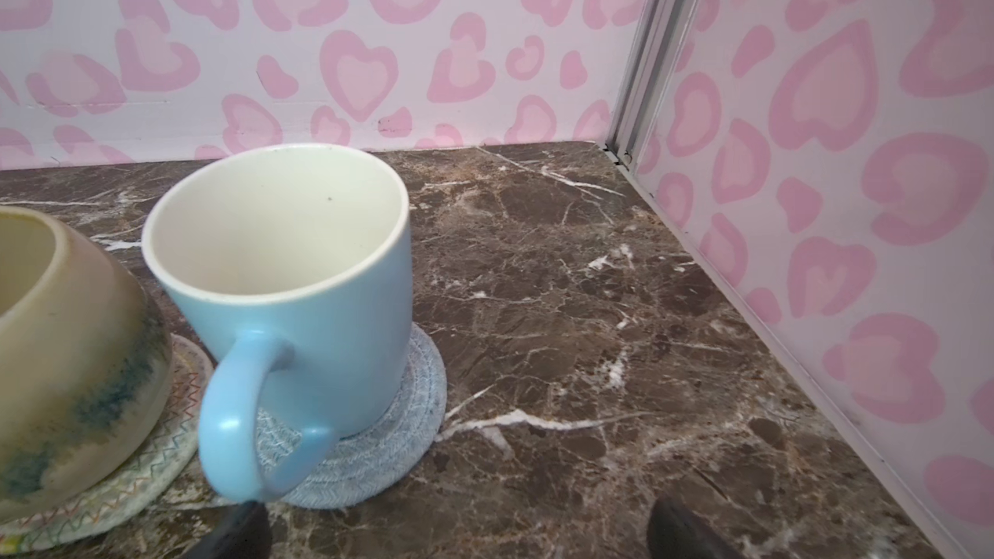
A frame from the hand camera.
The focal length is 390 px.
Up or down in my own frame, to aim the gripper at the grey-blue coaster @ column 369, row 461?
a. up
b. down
b.
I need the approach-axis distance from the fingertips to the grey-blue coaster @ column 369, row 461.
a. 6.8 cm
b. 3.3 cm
a.
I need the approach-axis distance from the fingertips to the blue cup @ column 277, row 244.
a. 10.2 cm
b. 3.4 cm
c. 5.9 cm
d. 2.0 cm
a.
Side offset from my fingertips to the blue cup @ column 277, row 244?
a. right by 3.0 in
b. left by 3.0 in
b.
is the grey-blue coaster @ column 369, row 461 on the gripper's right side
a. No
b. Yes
a.
